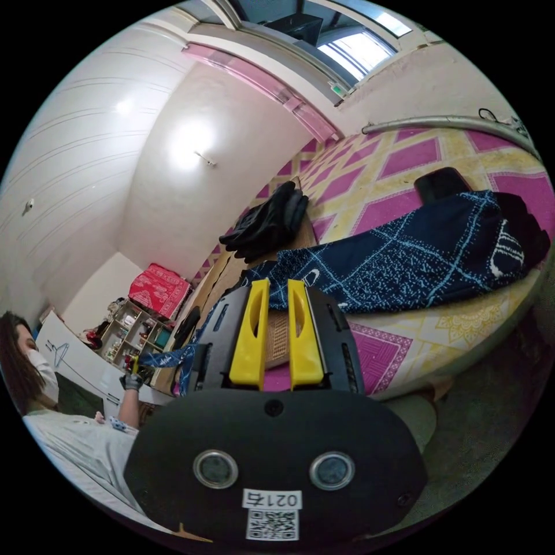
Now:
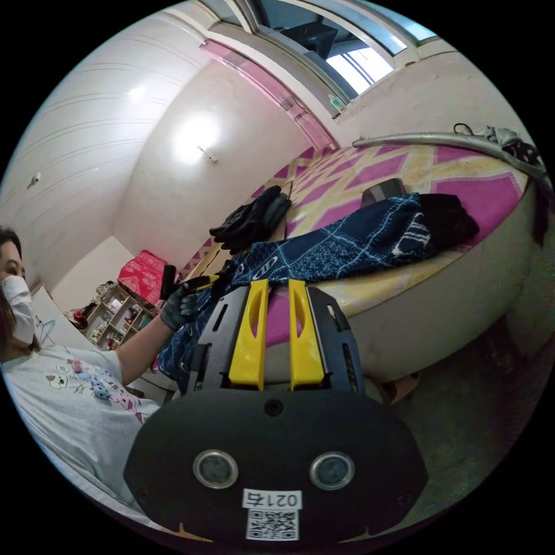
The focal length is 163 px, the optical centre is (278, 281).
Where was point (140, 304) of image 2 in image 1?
[154, 318]
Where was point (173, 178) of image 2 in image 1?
[172, 188]
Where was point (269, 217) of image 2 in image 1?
[289, 218]
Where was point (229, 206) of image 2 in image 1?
[234, 210]
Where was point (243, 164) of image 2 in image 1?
[243, 165]
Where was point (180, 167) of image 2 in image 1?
[179, 175]
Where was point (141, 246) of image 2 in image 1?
[149, 259]
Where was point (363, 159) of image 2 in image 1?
[382, 145]
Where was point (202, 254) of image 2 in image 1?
[211, 261]
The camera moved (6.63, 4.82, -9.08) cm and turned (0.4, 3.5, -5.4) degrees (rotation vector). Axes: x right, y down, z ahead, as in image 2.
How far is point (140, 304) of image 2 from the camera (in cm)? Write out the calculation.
In image 1: (154, 318)
Lens distortion: too large to triangulate
Estimated depth ~ 245.9 cm
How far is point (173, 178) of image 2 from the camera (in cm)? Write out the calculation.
In image 1: (172, 188)
Lens distortion: too large to triangulate
Estimated depth ~ 192.0 cm
